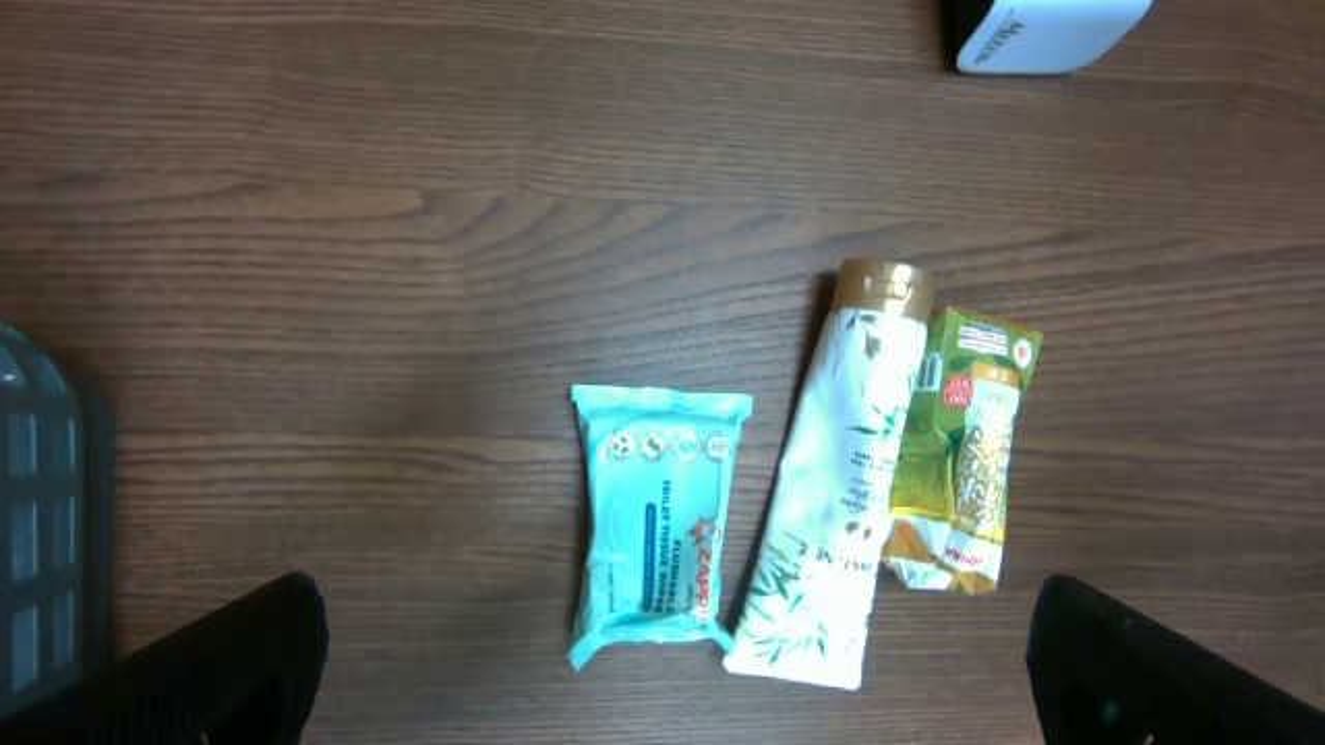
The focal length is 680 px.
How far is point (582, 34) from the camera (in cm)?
35.4
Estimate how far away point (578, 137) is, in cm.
34.9
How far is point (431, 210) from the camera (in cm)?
33.5
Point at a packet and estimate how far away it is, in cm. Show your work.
Pixel: (659, 435)
Endpoints: (659, 641), (661, 390)
Size in pixels = √((661 − 659)² + (641 − 390)²) = 251 px
True size ≈ 11.6 cm
Depth = focal length × true size / size in pixels = 680 × 11.6 / 251 = 31.4 cm
